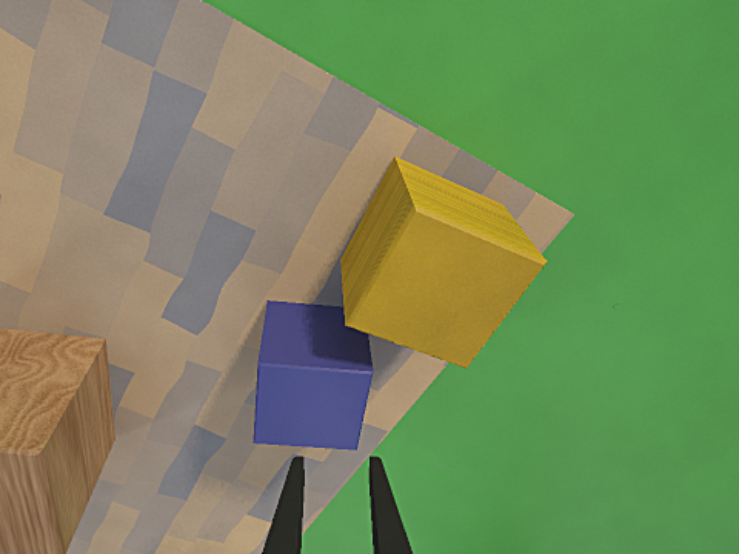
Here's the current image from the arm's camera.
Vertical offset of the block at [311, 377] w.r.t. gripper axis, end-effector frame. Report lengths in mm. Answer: Up by 5mm
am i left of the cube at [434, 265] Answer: Yes
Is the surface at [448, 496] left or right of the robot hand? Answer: Right
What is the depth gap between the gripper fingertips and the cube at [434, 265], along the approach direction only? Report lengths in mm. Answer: Around 26mm
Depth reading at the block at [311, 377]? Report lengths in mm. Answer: Around 165mm
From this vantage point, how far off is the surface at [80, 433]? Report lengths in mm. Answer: Around 184mm
